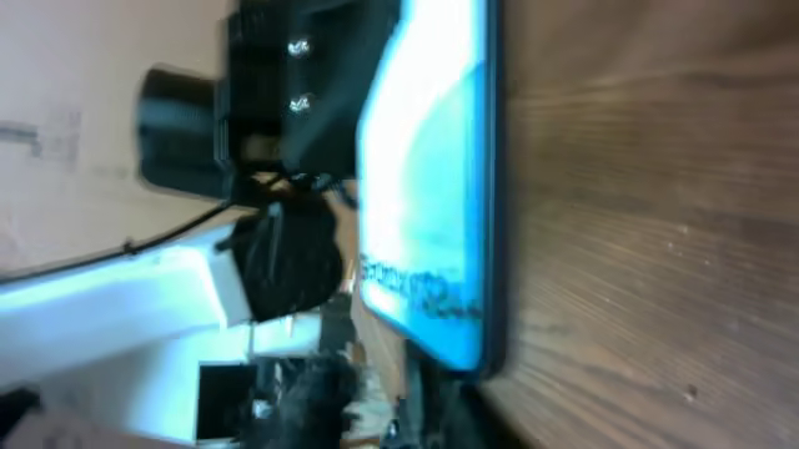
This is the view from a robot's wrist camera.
### Q: fingertip offset to the phone in gripper frame? Give it in metres.
right by 0.007; up by 0.048; forward by 0.004

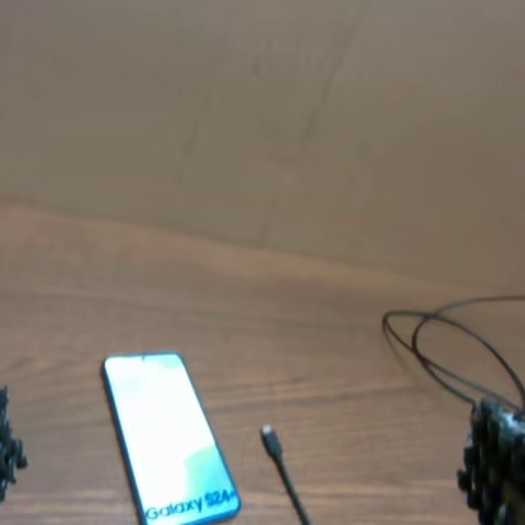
### Q: fingertip offset to the phone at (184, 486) in gripper frame? Give it in metres.
left by 0.043; down by 0.237; forward by 0.175

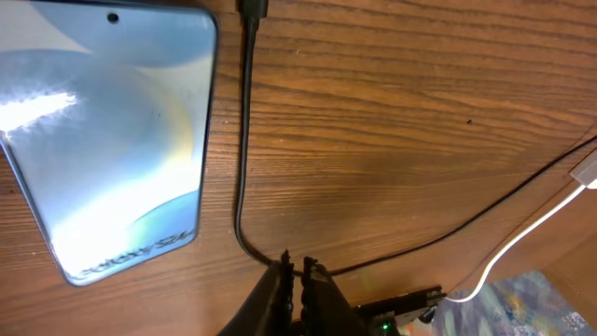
### Q: fingertip offset to the phone in gripper frame? Give it in metres.
left by 0.072; up by 0.058; forward by 0.048

